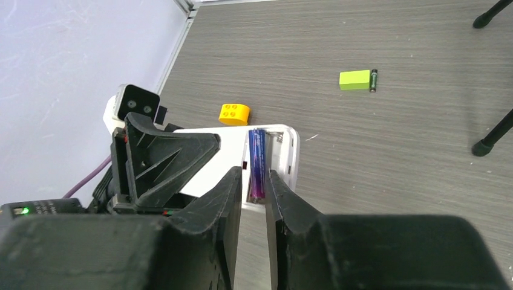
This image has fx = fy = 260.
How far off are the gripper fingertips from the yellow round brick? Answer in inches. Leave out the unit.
14.9
